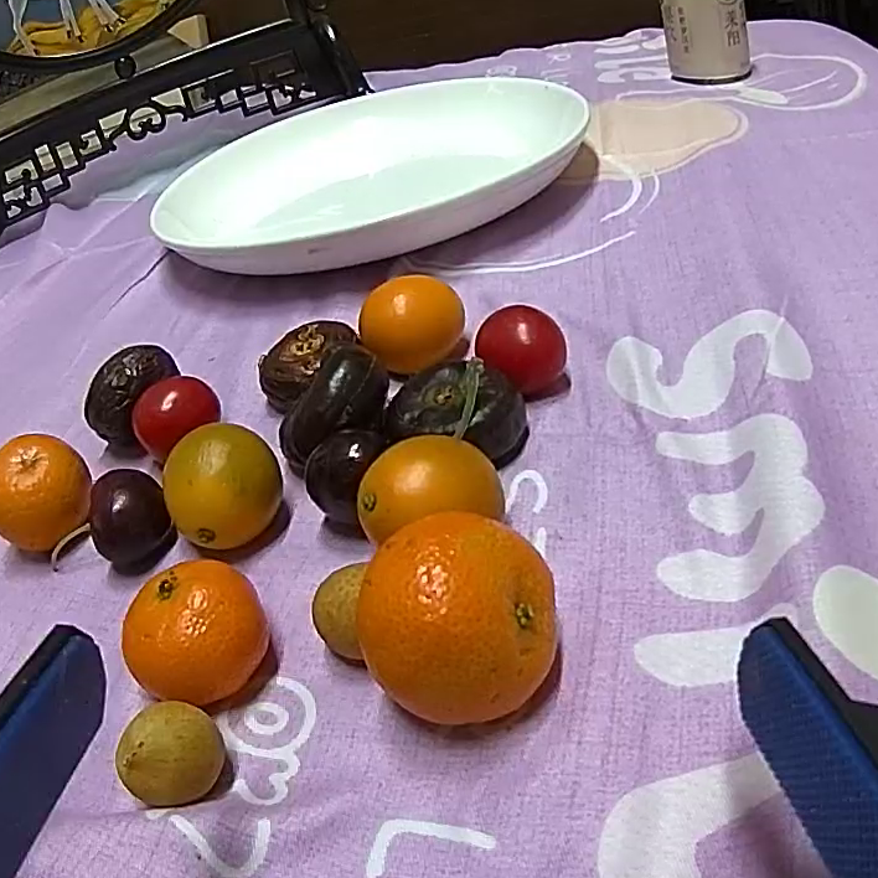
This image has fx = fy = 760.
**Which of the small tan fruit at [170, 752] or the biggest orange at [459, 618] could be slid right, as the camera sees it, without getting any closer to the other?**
The biggest orange.

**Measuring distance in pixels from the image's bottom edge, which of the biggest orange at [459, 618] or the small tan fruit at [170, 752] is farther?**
The biggest orange.

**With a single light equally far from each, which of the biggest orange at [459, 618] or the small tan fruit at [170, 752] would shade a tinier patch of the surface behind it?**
The small tan fruit.

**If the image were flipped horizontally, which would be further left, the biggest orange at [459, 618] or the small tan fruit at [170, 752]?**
The biggest orange.

